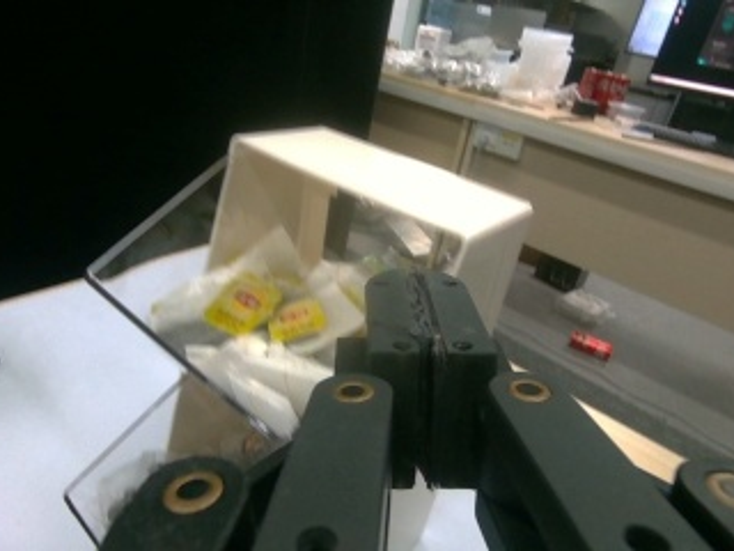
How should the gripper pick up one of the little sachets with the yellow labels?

Pinch it gently by an edge so the thin wrapping doesn't tear.

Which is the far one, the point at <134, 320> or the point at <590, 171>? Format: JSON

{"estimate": "point at <590, 171>"}

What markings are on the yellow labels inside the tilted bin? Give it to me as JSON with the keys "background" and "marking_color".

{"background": "yellow", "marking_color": "red"}

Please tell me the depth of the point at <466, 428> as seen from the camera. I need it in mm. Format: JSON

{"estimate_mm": 81}

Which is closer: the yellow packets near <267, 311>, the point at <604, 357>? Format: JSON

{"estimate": "yellow packets near <267, 311>"}

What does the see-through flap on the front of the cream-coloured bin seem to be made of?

It seems to be made of clear, rigid plastic.

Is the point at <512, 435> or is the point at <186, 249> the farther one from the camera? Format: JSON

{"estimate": "point at <186, 249>"}

